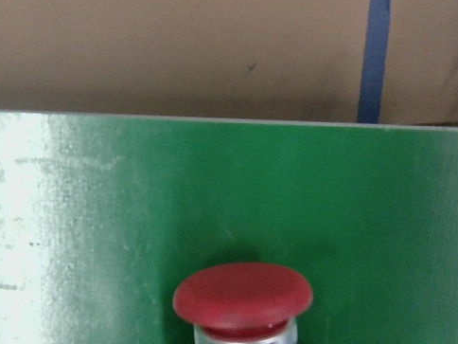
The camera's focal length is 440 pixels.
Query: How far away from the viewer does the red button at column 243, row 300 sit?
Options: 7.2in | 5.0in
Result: 5.0in
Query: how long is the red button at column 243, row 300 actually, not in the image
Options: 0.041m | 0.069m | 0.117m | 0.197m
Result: 0.041m
